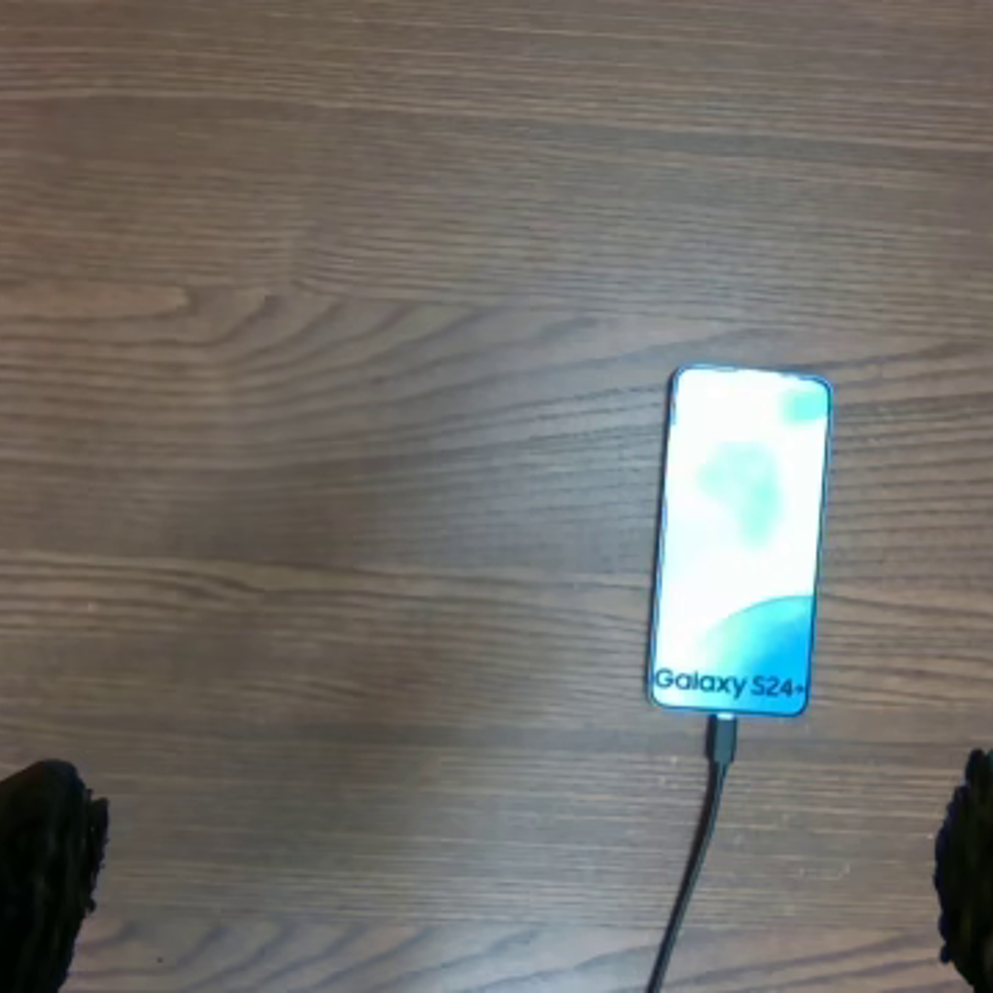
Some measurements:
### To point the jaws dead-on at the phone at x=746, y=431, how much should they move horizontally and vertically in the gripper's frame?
right 9.8 cm / down 8.2 cm

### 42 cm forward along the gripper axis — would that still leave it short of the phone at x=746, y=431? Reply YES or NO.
NO

